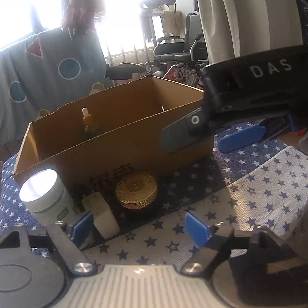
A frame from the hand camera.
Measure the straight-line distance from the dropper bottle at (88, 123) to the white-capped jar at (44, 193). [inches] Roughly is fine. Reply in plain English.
About 9 in apart.
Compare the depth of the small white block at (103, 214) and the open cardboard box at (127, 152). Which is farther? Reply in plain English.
The open cardboard box is the farther one.
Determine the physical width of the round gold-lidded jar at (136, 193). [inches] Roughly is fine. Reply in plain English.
About 2 in, judging by the image.
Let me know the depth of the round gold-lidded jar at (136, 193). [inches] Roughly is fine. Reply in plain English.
Looks like 9 in.
